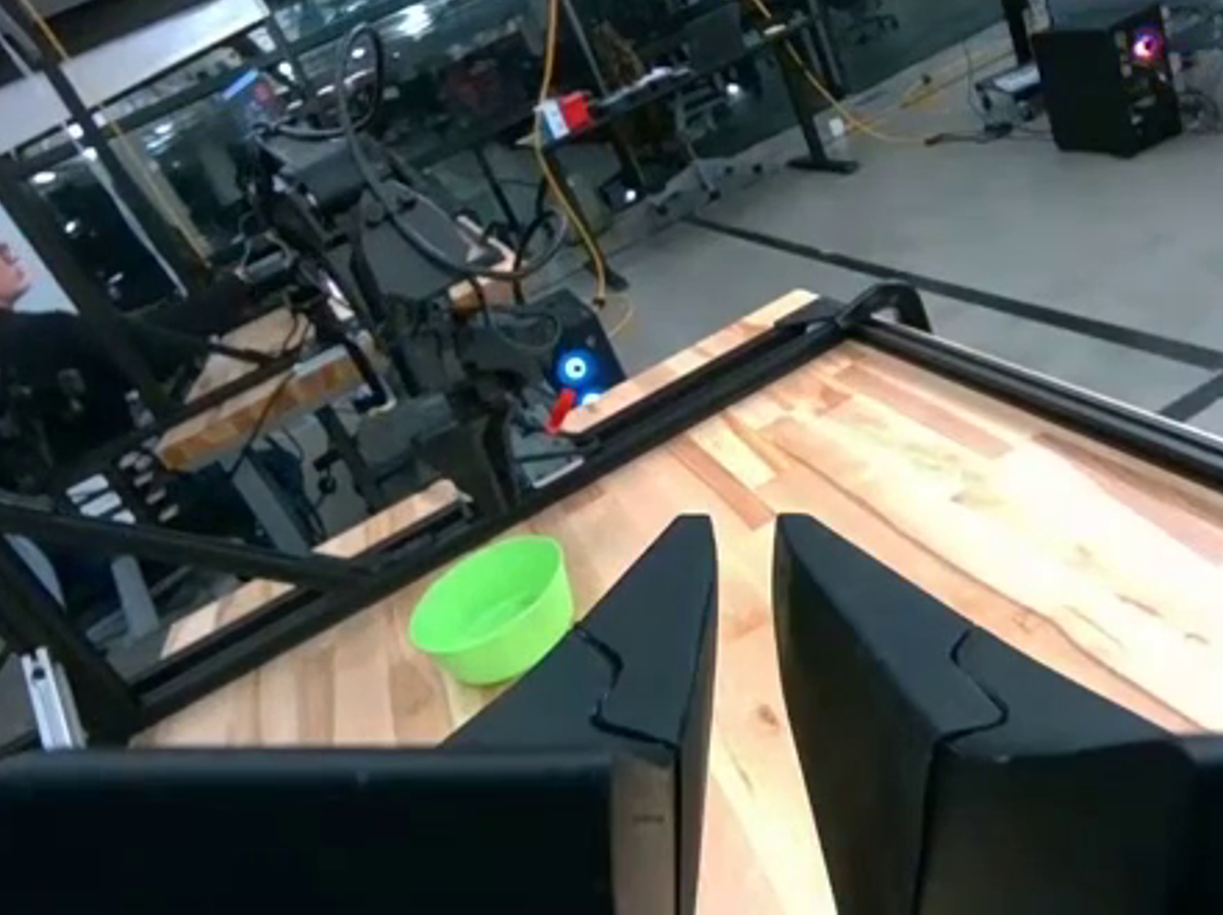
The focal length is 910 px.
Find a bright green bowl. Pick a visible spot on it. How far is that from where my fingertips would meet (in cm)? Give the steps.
Where the fingertips would meet: pixel (762, 562), depth ≈ 10.9 cm
Bright green bowl: pixel (514, 567), depth ≈ 67.3 cm
Ahead = object depth − fingertip depth = 67.3 − 10.9 = 56.4 cm
Right of the fingertips ≈ -12.9 cm
Down from the fingertips ≈ 9.9 cm
Straight-line distance = √(ahead² + right² + down²) = √(56.4² + (-12.9)² + 9.9²) = 58.7 cm
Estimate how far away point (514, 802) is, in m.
0.03
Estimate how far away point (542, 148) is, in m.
3.84
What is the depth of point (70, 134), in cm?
359.0
